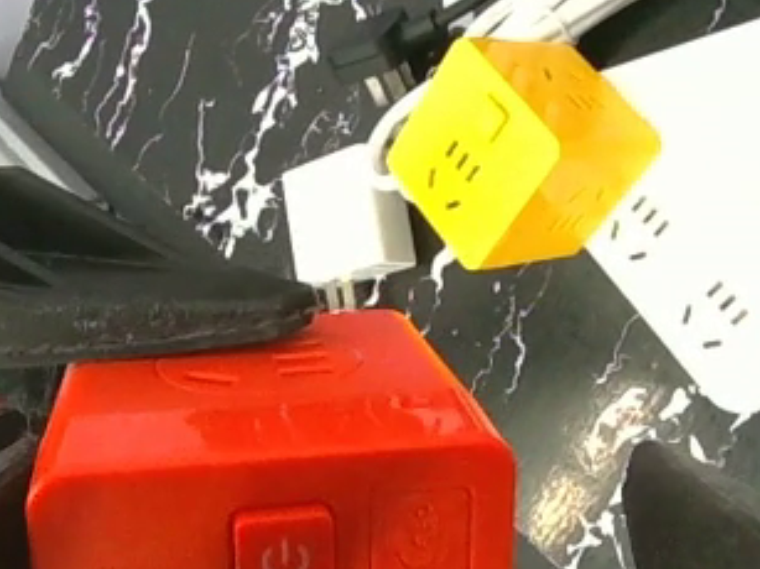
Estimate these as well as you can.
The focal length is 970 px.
1. Measuring sideways from the yellow cube @ (523, 147), which edge of the frame, right or left, could a ruler reach only in the longest distance?
Left.
2. If someone looks at a mirrored copy of this photo, which side, left or right, should they search for the yellow cube @ (523, 147)?
Left.
